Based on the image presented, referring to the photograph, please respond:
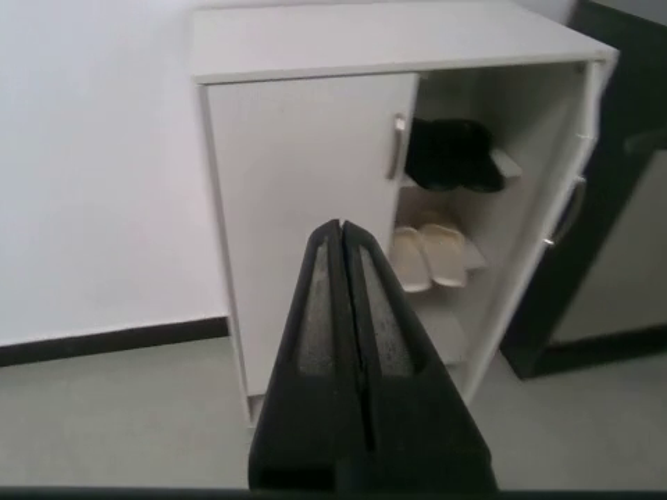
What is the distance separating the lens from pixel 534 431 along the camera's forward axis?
43.51 inches

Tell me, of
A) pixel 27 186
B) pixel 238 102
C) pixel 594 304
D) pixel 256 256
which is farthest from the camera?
pixel 594 304

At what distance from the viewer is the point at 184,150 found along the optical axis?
2.825 ft

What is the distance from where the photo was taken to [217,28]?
0.64 m

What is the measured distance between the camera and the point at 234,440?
3.354ft

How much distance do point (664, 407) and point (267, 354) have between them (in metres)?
1.04

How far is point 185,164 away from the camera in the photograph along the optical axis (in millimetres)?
880

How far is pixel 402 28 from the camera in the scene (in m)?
0.65

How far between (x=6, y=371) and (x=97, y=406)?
0.27 m

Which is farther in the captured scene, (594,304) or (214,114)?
(594,304)

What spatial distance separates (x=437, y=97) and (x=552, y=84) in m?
0.26

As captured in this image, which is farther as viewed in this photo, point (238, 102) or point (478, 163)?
point (478, 163)

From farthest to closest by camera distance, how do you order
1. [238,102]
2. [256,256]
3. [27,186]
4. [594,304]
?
[594,304]
[27,186]
[256,256]
[238,102]

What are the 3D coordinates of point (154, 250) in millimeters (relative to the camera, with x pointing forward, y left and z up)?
(991, 399, -1)

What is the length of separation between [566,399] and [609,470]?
0.569 ft

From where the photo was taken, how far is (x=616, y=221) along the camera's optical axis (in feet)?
2.79

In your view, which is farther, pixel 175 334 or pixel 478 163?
pixel 175 334

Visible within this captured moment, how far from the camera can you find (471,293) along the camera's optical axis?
1034 millimetres

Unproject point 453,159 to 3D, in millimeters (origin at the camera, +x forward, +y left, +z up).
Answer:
(793, -205, 156)

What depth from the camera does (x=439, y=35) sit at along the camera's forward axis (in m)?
0.63

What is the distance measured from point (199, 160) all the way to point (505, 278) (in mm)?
636

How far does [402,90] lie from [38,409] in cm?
108.6

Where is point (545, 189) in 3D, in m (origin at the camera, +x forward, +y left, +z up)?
(0.759, -0.344, 0.098)
